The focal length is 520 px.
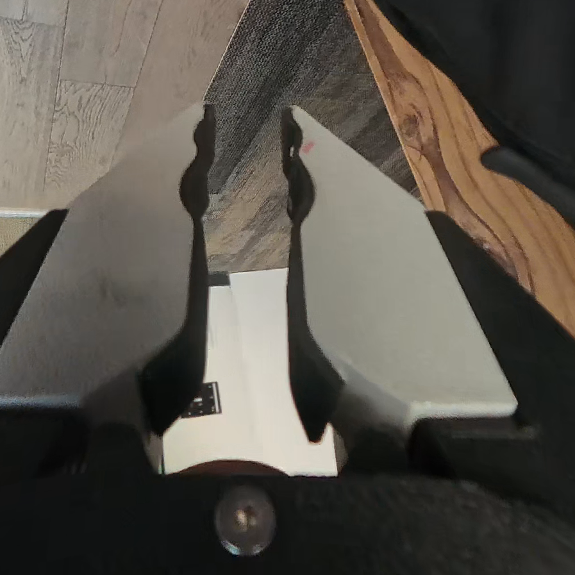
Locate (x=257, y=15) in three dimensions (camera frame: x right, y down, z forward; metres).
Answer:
(-0.061, -0.555, 0.949)

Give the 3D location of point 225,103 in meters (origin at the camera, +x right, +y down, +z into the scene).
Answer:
(-0.153, -0.459, 1.196)

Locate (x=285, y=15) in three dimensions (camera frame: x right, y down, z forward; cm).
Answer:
(-0.3, -56.2, 96.5)

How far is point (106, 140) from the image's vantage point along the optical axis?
1237mm

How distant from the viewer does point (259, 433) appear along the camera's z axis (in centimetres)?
245.2

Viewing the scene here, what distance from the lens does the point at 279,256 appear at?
7.654ft

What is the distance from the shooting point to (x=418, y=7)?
0.711 feet

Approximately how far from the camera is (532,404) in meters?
0.072

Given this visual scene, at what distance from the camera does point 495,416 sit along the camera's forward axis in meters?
0.071

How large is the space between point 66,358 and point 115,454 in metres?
0.016

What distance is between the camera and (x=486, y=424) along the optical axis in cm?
7.0

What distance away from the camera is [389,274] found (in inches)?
3.34

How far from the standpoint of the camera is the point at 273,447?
2382 millimetres
